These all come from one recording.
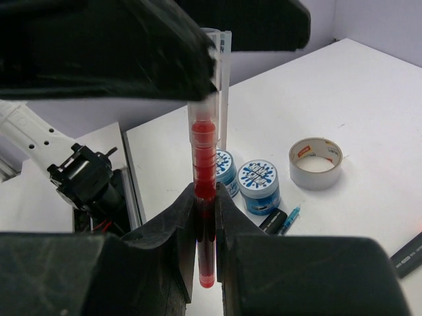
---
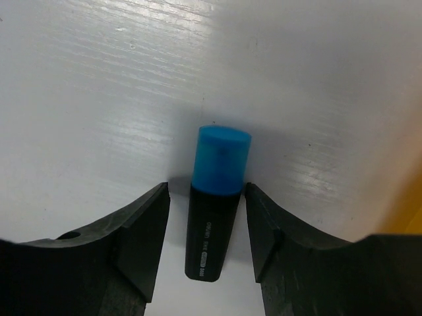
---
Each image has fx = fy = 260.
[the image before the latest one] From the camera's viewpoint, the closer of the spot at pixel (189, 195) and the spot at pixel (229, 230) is the spot at pixel (229, 230).
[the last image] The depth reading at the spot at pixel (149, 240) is 4.2 inches.
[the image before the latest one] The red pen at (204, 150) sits 3.9 inches from the camera.
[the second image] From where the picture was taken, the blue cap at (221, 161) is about 4.9 inches away.
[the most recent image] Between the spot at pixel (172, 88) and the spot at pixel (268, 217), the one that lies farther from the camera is the spot at pixel (172, 88).
